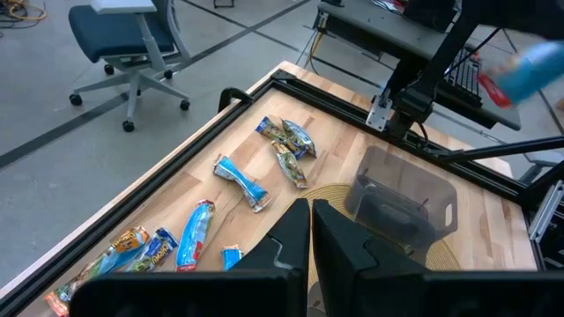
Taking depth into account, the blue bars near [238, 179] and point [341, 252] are 46.6 cm apart.
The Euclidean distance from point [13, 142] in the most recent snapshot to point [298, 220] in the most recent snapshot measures 194.7 cm.
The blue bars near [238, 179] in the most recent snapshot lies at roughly 52.3 cm from the camera.
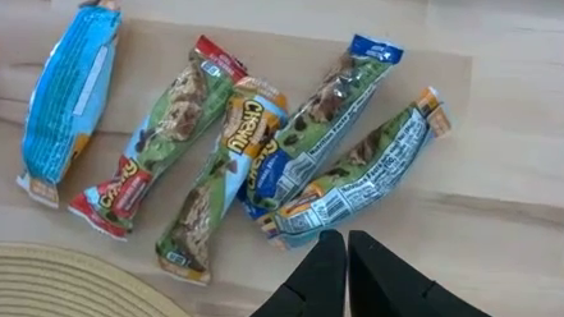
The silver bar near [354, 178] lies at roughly 24.4 cm from the camera.
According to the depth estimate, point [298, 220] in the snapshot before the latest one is 8.4 cm from the camera.
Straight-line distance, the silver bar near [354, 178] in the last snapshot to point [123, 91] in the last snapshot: 15.9 cm.
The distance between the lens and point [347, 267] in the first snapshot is 6.4 cm.
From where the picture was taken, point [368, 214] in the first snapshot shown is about 52.6 cm away.
